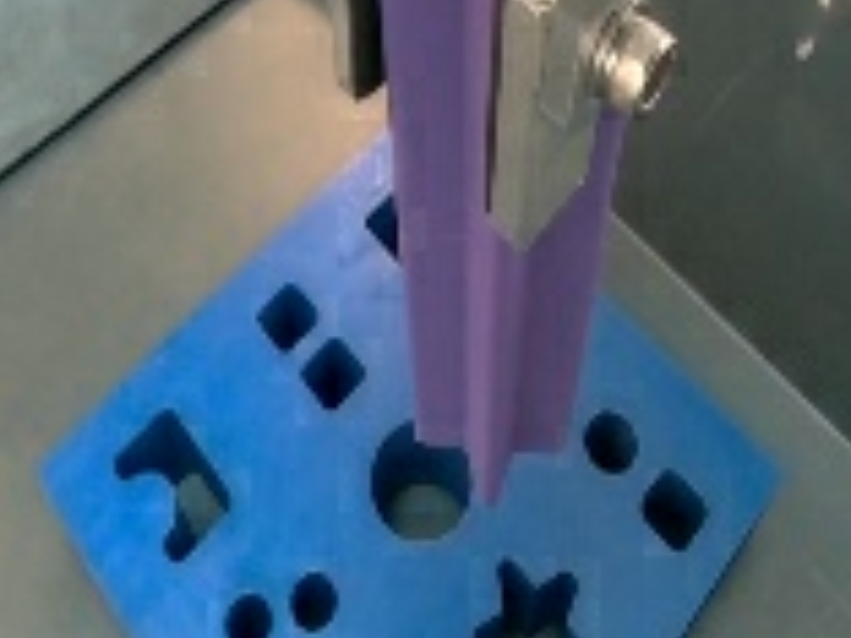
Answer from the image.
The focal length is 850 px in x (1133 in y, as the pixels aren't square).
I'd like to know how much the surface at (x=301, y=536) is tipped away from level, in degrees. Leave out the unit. 1
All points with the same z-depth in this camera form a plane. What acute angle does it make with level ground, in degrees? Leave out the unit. 33
